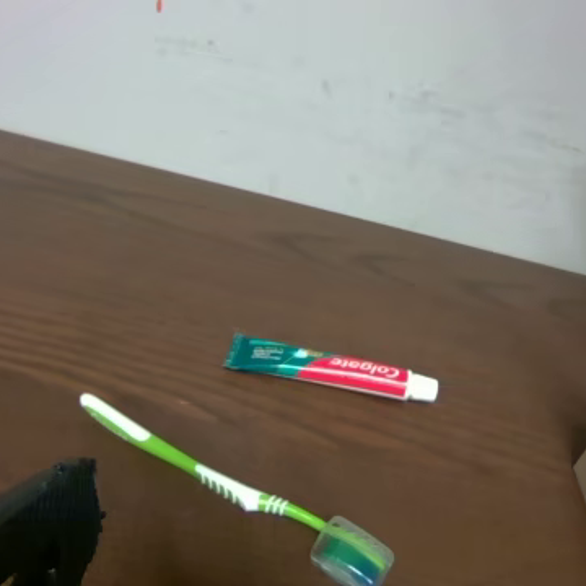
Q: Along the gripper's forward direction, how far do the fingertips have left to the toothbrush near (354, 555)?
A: 10.0 cm
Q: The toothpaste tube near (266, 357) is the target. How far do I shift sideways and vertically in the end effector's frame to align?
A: Left by 5.1 cm, down by 12.6 cm
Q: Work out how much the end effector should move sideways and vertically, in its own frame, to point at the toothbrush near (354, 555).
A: Right by 0.7 cm, down by 15.1 cm
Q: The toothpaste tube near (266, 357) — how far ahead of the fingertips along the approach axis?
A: 23.5 cm
